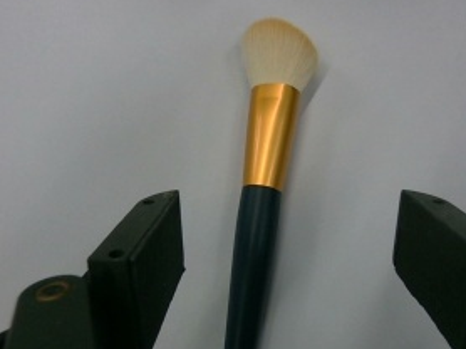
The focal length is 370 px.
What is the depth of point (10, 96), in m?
0.187
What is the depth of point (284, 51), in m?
0.161
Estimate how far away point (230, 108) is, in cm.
17.8
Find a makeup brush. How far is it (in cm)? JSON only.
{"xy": [280, 51], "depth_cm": 16.2}
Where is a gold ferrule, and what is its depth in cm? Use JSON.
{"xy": [275, 96], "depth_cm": 15.9}
